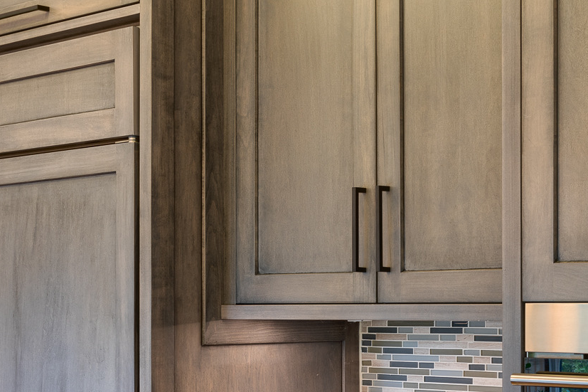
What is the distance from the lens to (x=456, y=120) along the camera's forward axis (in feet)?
6.51

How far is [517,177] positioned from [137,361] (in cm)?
94

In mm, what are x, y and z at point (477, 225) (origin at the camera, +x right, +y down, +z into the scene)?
(328, 51, 1941)

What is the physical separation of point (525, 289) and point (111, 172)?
1.01 meters

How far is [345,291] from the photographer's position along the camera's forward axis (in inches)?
83.9

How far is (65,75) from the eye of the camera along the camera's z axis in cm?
247

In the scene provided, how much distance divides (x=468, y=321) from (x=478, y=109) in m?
0.65

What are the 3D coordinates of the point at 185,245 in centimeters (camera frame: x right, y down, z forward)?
(-22, 11, 230)

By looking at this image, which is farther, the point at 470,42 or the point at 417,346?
the point at 417,346

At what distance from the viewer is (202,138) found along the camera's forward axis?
2362 millimetres

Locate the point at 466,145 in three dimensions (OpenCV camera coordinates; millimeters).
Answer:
(311, -91, 1970)

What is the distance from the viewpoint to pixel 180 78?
7.62ft

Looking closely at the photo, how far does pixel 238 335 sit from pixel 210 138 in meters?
0.43

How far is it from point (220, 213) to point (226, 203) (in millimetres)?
25

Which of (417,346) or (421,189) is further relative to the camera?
(417,346)

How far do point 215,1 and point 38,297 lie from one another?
76 cm

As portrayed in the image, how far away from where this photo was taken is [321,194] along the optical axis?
86.5 inches

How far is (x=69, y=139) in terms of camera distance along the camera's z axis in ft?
8.00

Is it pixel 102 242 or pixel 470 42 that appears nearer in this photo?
pixel 470 42

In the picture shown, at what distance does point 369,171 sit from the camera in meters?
2.11

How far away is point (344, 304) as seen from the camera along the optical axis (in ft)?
6.99
